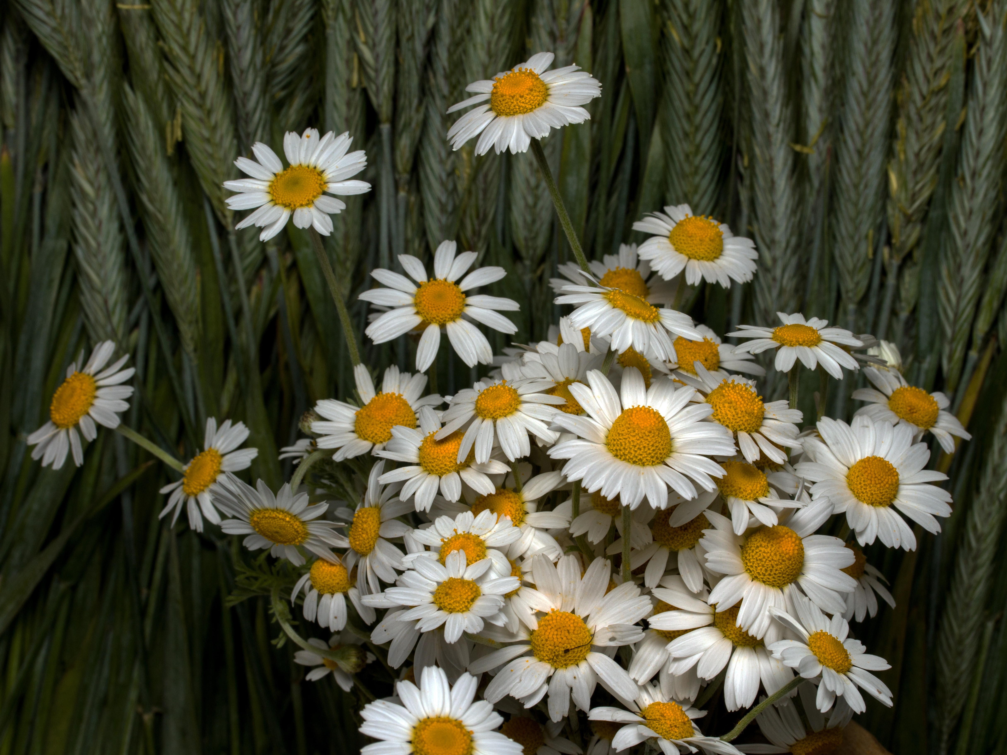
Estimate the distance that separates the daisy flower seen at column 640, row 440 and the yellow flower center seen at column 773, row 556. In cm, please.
3.4
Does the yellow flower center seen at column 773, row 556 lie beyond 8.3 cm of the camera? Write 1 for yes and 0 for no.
1
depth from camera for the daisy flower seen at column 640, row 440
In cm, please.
19.8
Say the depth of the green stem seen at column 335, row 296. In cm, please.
22.6
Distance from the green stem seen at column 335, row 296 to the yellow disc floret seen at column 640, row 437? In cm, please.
7.1
